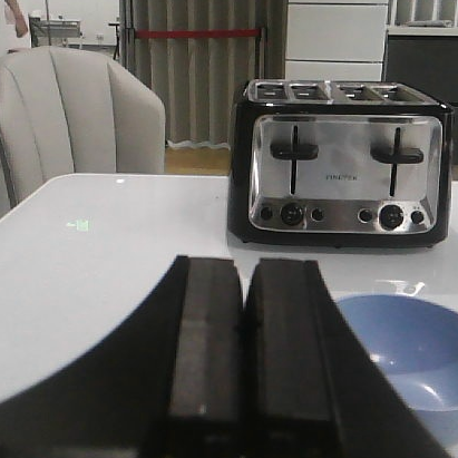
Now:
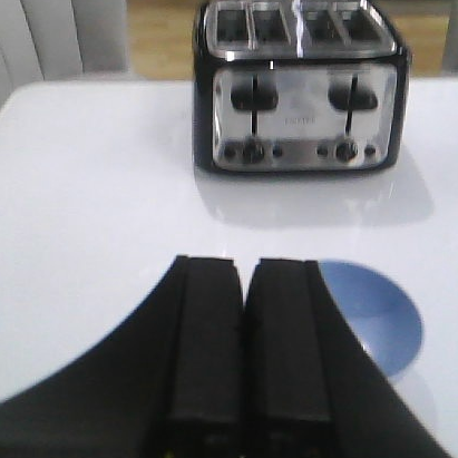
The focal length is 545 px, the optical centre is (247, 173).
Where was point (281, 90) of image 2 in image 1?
[321, 142]
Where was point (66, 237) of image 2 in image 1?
[84, 286]
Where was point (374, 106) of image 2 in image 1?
[420, 161]
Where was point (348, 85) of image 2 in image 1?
[391, 138]
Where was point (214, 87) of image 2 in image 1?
[253, 138]
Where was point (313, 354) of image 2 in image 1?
on the gripper
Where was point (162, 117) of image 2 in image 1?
[195, 198]
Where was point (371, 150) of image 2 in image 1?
[419, 217]
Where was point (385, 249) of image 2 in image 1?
hidden
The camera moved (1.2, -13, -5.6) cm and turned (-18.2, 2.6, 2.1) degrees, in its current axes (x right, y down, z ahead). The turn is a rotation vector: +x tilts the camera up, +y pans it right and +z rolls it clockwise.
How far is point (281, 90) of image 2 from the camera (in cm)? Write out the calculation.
Match in image 1: (321, 142)
Lens distortion: small
With the camera's turn undone = (321, 142) rotated by (18.2, -2.6, -2.1) degrees = (296, -43)
Disparity in y = -43 − 90 = -133 px
Pixels from centre = -43 − 173 = -216 px
Depth = (focal length × move down − pixels from centre × move ahead) ÷ disparity = (545 × (-13) − (-216) × (-5.6)) ÷ (-133) = (-7085 − 1209.6) ÷ (-133) = -8294.6 ÷ (-133) = 62.4 cm
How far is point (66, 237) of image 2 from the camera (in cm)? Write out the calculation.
Match in image 1: (84, 286)
Lens distortion: small
With the camera's turn undone = (84, 286) rotated by (18.2, -2.6, -2.1) degrees = (61, 118)
Disparity in y = 118 − 237 = -119 px
Pixels from centre = 118 − 173 = -55 px
Depth = (focal length × move down − pixels from centre × move ahead) ÷ disparity = (545 × (-13) − (-55) × (-5.6)) ÷ (-119) = (-7085 − 308) ÷ (-119) = -7393 ÷ (-119) = 62.1 cm
